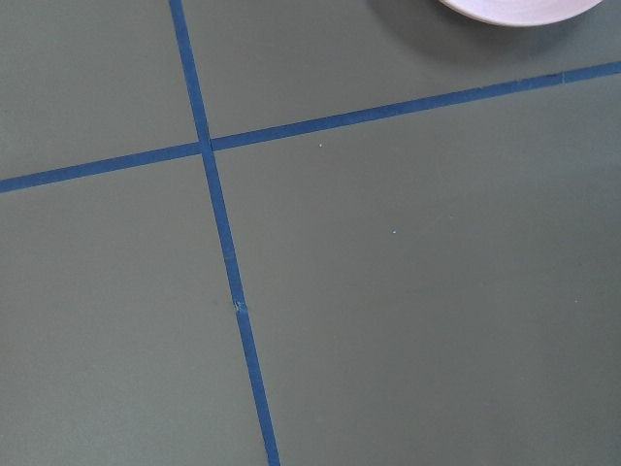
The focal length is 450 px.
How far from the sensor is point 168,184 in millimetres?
369

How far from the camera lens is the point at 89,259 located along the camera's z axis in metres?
0.369

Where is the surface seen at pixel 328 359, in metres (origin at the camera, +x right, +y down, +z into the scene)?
(0.015, 0.106, 0.386)

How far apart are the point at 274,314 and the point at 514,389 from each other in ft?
0.730

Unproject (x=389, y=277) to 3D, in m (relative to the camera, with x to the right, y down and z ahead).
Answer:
(0.067, 0.035, 0.385)

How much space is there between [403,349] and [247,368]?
0.438 ft

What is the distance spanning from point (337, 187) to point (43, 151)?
0.239 m

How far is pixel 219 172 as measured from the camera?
0.371 m

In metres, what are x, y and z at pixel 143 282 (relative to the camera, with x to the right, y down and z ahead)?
(-0.138, 0.039, 0.372)

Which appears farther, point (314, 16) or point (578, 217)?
point (578, 217)

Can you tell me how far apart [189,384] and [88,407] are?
85 mm

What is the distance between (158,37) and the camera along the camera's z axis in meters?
0.362

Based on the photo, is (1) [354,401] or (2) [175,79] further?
(1) [354,401]

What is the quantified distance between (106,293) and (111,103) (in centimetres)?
15.4

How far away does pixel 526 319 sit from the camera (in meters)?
0.394

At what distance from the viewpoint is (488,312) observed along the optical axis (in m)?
0.392

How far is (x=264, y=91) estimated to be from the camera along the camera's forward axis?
0.369 m

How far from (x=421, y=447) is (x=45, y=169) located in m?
0.393

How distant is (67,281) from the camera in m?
0.369

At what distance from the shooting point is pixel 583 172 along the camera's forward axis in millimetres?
389
